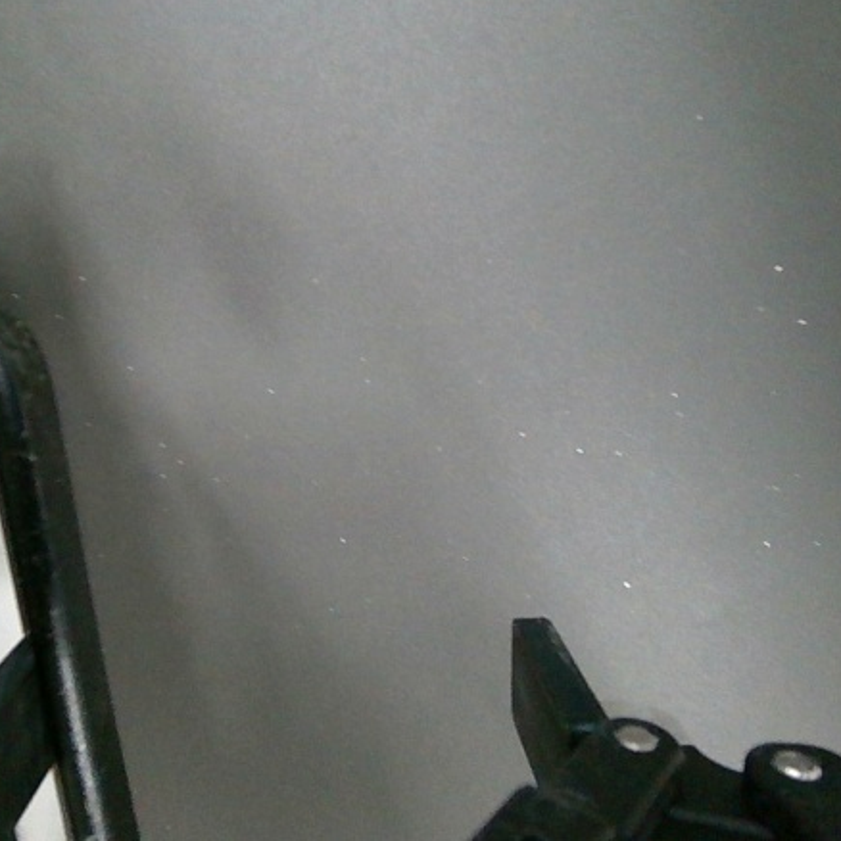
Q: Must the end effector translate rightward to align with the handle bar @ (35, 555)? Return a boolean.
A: False
